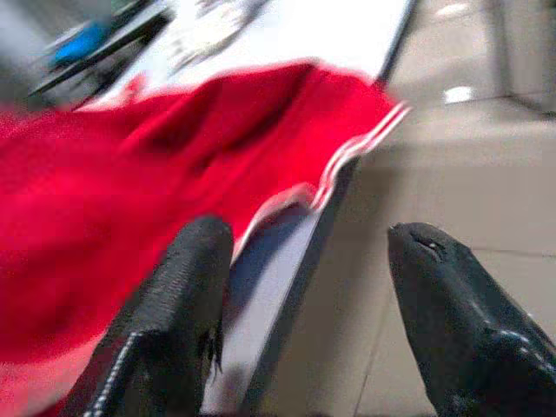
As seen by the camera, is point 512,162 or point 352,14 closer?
point 352,14

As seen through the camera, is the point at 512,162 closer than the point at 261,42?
No

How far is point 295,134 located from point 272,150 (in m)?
0.017

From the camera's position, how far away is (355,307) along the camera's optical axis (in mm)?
860

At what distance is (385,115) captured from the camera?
19.0cm

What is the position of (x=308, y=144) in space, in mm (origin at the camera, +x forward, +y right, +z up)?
(198, 16, 36)

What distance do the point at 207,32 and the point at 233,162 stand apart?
0.368 metres

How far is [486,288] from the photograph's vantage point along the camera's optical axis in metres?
0.065

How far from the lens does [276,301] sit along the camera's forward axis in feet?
0.540

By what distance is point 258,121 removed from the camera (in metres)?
0.211

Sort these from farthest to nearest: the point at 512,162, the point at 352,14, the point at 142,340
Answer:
the point at 512,162 > the point at 352,14 > the point at 142,340

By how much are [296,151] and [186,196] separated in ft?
0.221

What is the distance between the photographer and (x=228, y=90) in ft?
0.684

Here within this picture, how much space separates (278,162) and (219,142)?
41mm

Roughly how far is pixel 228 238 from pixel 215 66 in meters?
0.379

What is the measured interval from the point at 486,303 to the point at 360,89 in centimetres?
16.4

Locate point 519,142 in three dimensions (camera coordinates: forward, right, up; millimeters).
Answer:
(904, 622, 173)

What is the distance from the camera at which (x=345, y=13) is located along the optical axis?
320mm

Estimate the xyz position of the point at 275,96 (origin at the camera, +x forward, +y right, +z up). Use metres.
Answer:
(0.209, -0.002, 0.067)

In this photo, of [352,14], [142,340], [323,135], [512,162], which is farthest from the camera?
[512,162]

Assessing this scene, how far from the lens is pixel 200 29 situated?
48.7 centimetres

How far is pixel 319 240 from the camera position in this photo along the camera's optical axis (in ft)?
0.597

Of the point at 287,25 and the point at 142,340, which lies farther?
the point at 287,25
